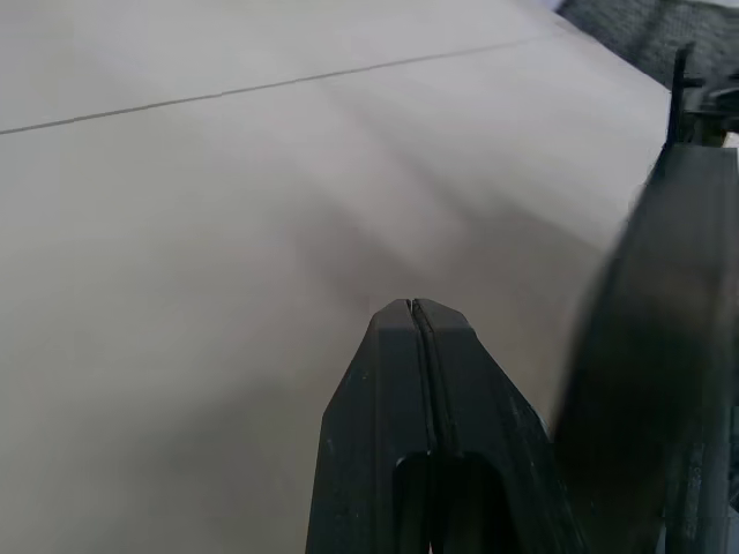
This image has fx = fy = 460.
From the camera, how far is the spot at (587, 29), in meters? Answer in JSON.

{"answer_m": 0.591}

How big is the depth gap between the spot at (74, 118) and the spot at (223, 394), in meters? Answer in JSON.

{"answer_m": 0.041}

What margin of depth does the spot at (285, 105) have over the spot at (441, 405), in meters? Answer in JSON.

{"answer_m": 0.143}

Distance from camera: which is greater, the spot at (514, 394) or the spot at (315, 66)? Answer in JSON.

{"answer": "spot at (315, 66)"}

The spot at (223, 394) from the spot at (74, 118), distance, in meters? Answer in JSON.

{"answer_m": 0.114}

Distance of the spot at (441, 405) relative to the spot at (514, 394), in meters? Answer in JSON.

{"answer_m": 0.012}

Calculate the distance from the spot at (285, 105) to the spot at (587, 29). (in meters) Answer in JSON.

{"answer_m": 0.560}

